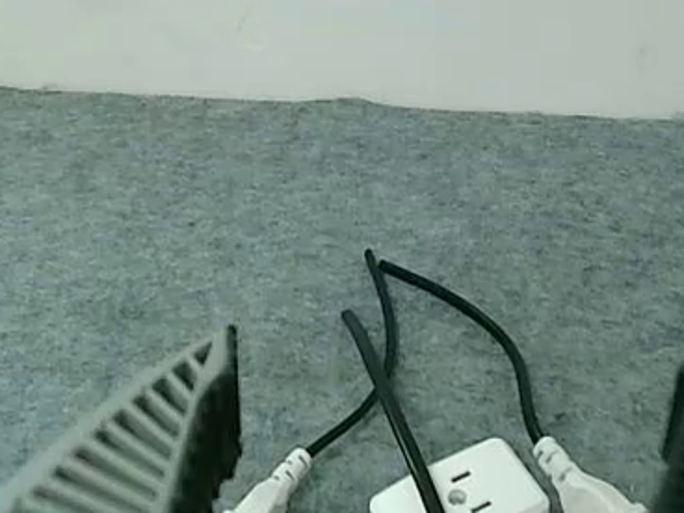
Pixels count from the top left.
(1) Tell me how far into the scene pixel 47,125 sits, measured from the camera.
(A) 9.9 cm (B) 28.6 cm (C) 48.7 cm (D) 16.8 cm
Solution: C
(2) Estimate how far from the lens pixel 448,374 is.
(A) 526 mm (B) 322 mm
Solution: B
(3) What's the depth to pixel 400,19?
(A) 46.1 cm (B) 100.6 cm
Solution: A
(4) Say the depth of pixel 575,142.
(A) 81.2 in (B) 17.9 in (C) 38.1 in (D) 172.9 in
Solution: B
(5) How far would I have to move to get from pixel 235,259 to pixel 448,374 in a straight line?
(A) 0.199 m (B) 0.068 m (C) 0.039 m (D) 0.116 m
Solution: D
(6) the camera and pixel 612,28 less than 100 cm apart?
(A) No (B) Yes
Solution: B
